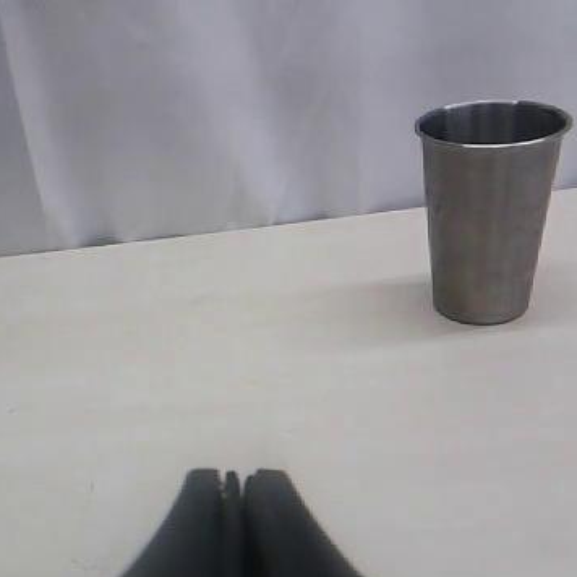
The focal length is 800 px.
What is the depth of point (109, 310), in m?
0.591
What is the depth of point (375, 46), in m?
0.626
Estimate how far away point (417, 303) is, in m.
0.552
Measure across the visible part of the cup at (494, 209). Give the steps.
Actual size: about 14.5 cm
Edge pixels: (494, 101), (494, 323)
Size in the image = 323 - 101 = 222 px
